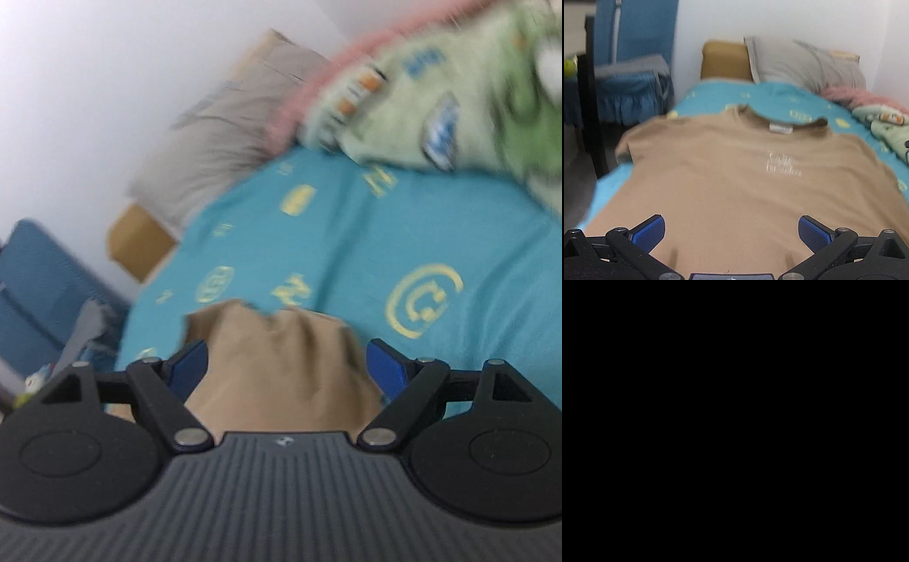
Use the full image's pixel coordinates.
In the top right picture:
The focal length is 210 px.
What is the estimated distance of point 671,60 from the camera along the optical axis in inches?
49.90

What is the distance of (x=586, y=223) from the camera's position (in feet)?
0.642

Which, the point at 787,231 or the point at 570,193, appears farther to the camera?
the point at 570,193

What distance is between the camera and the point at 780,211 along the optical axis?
0.860 ft

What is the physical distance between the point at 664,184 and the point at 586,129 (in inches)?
24.69

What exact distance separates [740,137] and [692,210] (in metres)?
0.212

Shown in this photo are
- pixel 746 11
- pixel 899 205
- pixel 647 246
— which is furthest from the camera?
pixel 746 11

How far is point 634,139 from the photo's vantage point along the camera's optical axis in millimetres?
389

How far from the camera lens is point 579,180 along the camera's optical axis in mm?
801

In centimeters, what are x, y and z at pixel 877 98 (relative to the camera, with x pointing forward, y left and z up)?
(74.1, -60.3, 19.8)

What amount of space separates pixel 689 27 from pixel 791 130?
3.428 ft

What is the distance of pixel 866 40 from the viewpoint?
3.412 ft

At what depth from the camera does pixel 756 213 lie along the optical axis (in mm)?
253

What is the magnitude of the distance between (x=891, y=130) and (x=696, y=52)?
3.728 ft

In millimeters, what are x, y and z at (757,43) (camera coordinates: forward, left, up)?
(1025, -110, 513)

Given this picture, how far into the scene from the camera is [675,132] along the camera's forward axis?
401mm

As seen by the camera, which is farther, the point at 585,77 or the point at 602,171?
the point at 602,171
